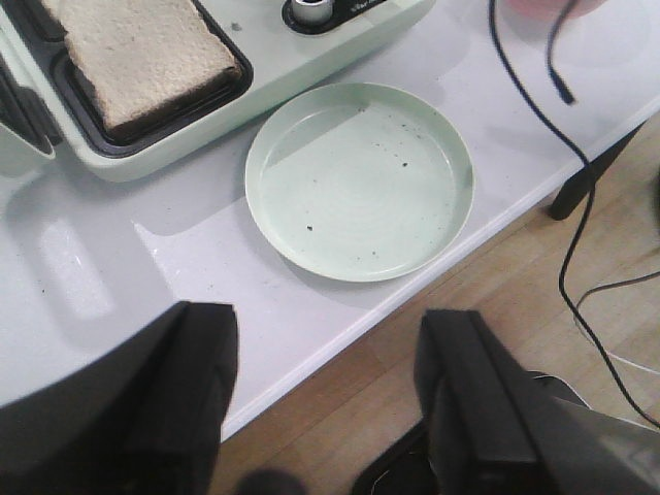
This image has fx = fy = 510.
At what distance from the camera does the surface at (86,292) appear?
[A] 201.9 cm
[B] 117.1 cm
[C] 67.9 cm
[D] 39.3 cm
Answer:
D
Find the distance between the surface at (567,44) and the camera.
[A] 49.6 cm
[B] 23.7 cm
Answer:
A
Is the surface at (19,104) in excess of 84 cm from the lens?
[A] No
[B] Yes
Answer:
A
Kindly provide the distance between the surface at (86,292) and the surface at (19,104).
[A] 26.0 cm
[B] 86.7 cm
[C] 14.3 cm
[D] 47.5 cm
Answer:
C
